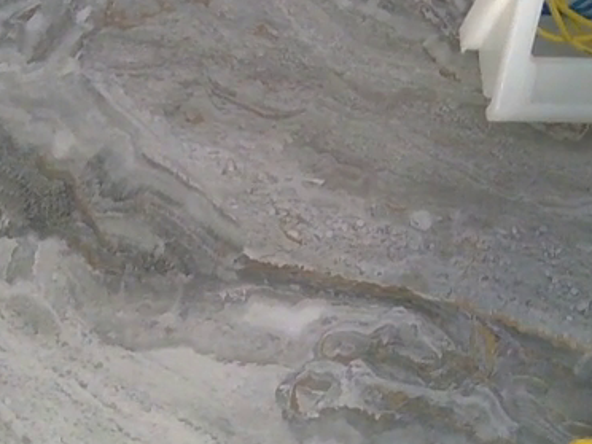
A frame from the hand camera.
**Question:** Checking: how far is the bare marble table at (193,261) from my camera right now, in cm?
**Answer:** 29 centimetres.

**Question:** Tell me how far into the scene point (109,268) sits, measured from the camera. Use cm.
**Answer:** Roughly 28 centimetres.

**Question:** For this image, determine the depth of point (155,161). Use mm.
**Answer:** Around 301 millimetres.

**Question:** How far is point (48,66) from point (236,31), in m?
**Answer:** ~0.10 metres

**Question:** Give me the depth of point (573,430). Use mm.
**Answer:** Roughly 281 millimetres from the viewpoint.

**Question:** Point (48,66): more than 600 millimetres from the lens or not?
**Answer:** Nope

